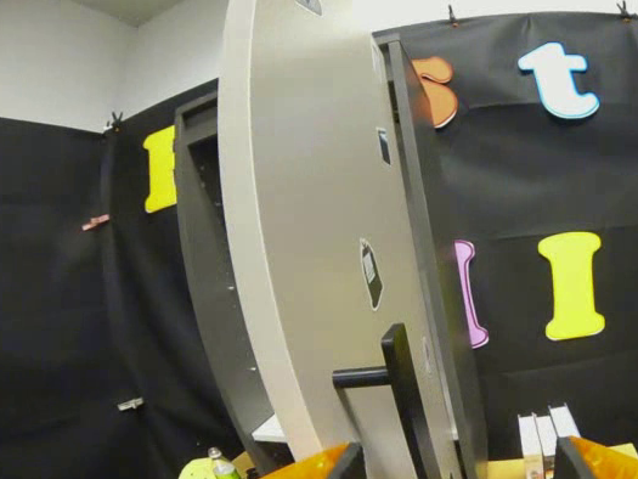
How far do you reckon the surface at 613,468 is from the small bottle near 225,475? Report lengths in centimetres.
I get 89.8 centimetres.
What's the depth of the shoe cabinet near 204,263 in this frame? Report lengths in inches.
Around 26.1 inches.
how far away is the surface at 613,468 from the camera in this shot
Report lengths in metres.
The camera is 0.078 metres from the surface at 613,468.
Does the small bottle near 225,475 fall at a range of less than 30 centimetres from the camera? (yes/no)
no
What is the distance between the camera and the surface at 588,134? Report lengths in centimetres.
Roughly 80.1 centimetres.
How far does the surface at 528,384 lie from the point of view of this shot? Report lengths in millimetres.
It's 850 millimetres away.
